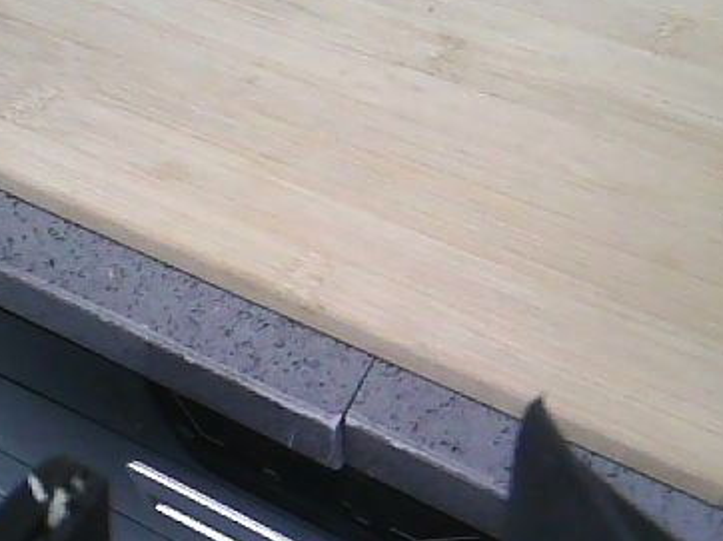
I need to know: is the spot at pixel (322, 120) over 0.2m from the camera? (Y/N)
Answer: Y
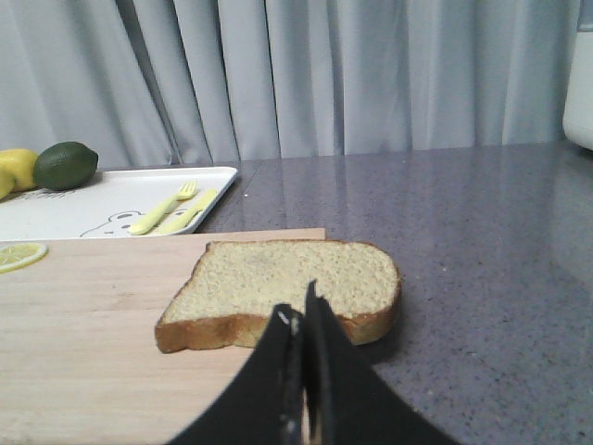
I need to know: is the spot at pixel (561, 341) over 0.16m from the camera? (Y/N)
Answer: Y
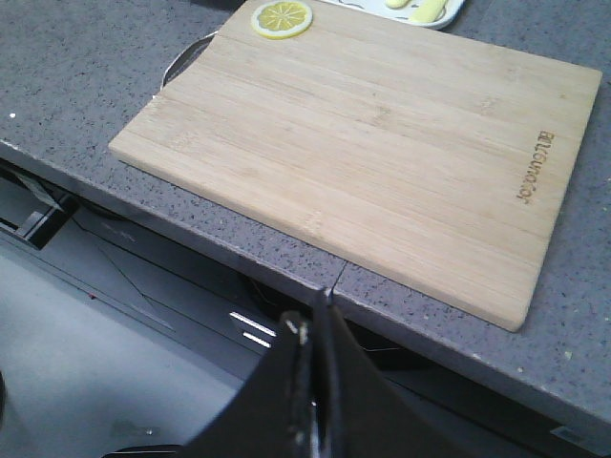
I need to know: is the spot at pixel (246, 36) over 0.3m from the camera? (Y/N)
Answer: Y
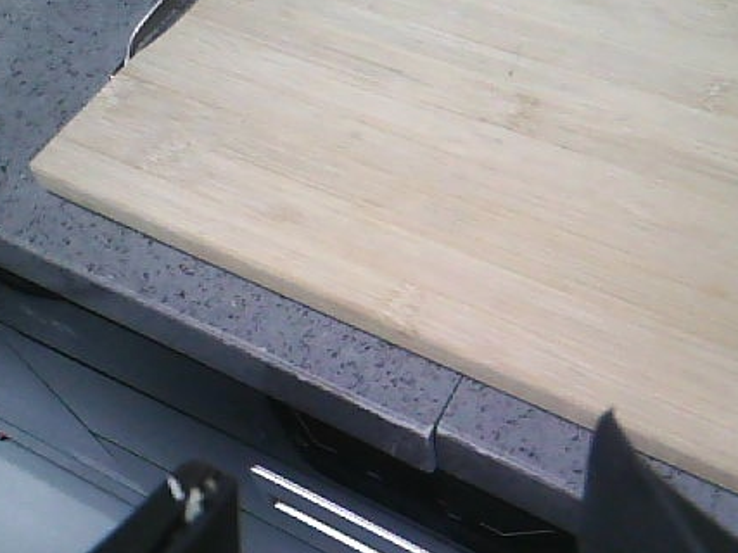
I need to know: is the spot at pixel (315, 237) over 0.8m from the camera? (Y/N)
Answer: N
